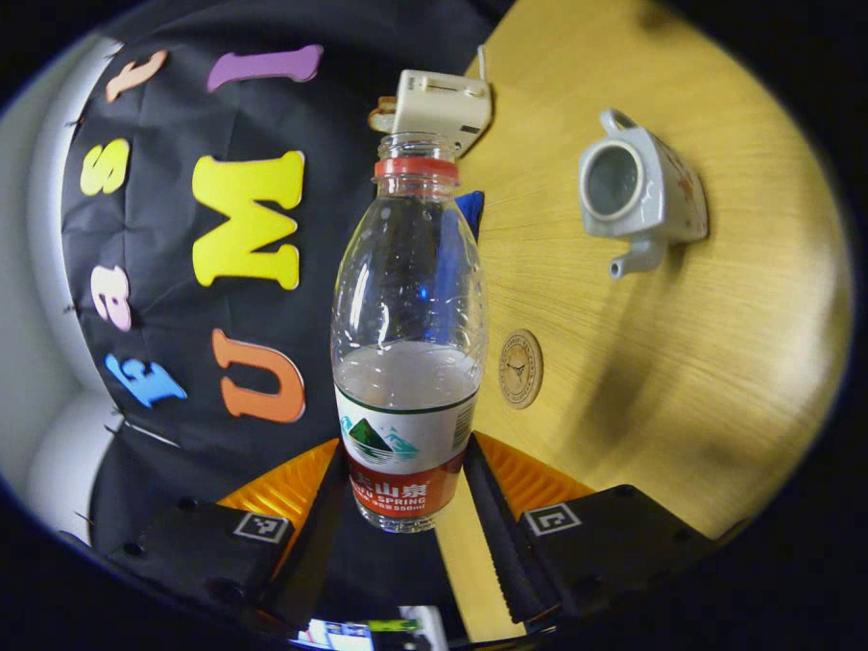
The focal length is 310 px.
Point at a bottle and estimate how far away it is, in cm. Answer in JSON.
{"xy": [407, 344], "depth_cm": 9.6}
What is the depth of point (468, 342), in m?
0.103
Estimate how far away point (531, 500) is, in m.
0.081
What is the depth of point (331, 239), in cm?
60.3
